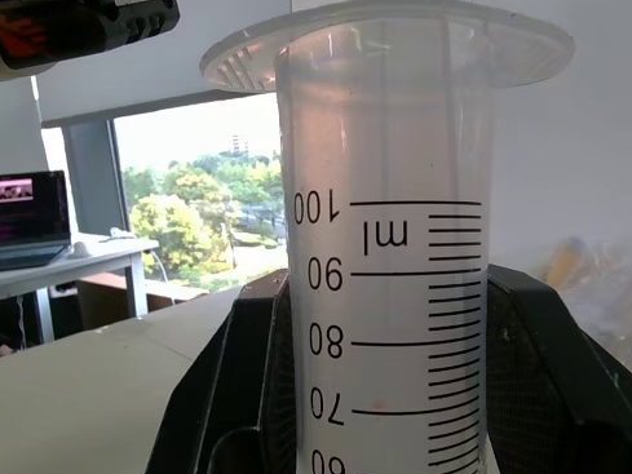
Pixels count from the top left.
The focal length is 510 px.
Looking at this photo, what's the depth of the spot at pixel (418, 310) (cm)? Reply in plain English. Looks like 7.3 centimeters.
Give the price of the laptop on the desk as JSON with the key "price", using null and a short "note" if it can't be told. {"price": null, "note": "The price can't be told from the photo."}
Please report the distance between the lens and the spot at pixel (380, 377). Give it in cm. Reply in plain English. Close to 7.3 centimeters.
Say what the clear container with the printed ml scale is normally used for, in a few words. Measuring liquid volumes
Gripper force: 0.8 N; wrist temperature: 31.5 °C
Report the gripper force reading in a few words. 0.8 N
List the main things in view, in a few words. Measuring cylinder, black gripper fingers, laptop, desk, window, trees
